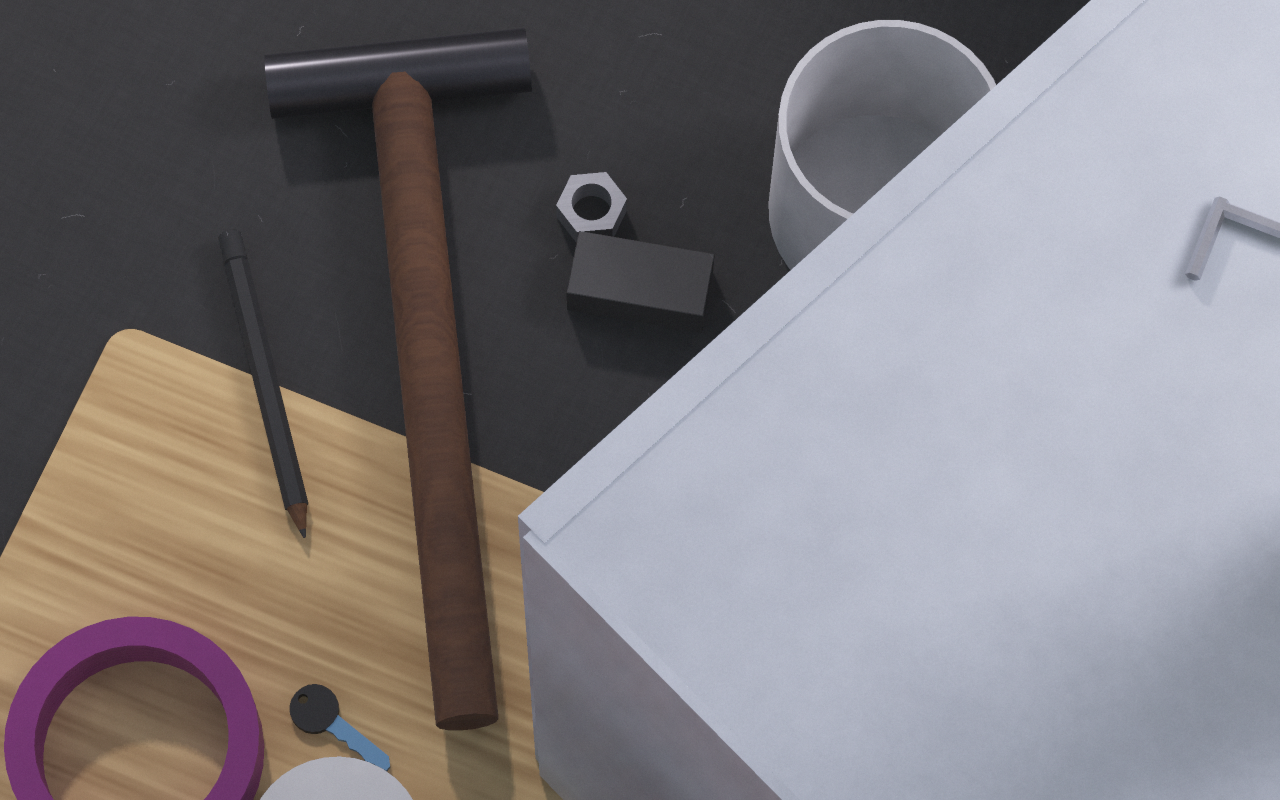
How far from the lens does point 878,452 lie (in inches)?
44.79

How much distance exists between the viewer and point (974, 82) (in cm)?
144.9

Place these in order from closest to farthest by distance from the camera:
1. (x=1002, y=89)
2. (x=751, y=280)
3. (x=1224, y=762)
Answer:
(x=1224, y=762) < (x=1002, y=89) < (x=751, y=280)

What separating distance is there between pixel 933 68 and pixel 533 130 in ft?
0.577

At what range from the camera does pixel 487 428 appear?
1480 millimetres

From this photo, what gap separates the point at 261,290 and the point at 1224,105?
477mm

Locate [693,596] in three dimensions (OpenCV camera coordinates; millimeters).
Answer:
(17, 61, 1121)

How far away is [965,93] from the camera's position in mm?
1465

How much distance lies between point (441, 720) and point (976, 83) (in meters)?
0.333

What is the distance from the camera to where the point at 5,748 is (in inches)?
55.36

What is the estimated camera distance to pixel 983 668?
1115 mm

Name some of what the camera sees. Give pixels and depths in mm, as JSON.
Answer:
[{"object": "nut", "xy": [591, 188], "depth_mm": 1507}, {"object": "block", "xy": [640, 281], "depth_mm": 1480}]

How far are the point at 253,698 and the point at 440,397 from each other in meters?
0.142

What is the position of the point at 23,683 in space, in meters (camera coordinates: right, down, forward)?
(-0.243, 0.112, 1.415)

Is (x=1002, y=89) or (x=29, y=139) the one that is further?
(x=29, y=139)

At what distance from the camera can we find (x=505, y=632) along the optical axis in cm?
144.9

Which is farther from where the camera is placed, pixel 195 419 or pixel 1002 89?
pixel 195 419

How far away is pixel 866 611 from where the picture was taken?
1.120 metres
